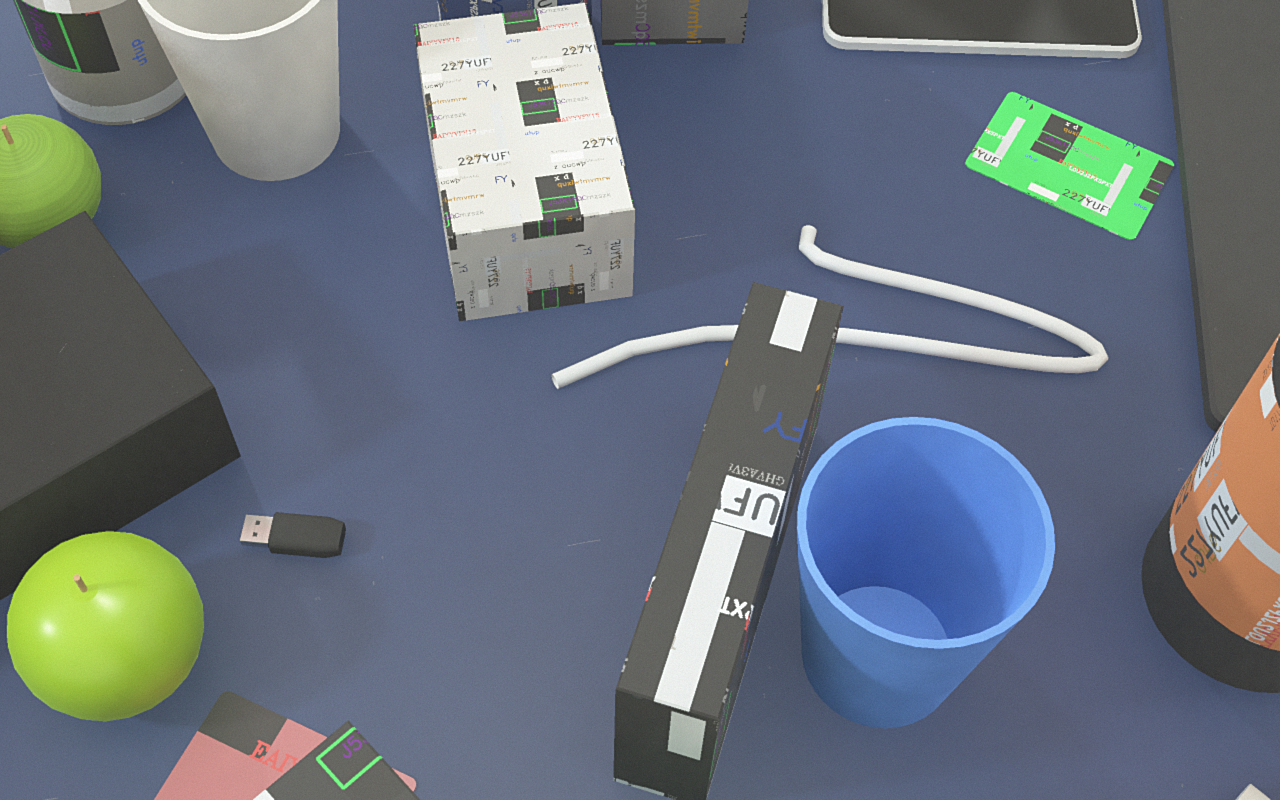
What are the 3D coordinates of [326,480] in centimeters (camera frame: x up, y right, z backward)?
(-3.4, -13.1, -70.0)

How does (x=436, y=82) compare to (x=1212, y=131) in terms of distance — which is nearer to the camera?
(x=436, y=82)

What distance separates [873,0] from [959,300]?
0.179 m

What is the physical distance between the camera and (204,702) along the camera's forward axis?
64.9 centimetres

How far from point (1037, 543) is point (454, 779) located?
0.771 feet

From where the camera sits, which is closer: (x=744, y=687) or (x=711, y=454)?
(x=711, y=454)

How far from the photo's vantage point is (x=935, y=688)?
599mm

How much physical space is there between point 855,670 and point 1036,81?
360mm

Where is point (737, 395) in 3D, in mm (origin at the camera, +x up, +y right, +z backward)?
(2, 36, -613)

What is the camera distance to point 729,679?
1.825 ft

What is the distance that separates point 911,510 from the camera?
632 millimetres

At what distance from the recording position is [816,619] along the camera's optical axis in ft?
1.923

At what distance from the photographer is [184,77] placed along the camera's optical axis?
2.364 ft

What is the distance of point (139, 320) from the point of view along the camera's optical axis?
0.670 metres

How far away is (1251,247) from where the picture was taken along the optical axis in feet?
2.484

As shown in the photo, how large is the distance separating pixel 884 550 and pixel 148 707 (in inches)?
11.23

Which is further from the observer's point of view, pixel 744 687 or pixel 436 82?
pixel 436 82
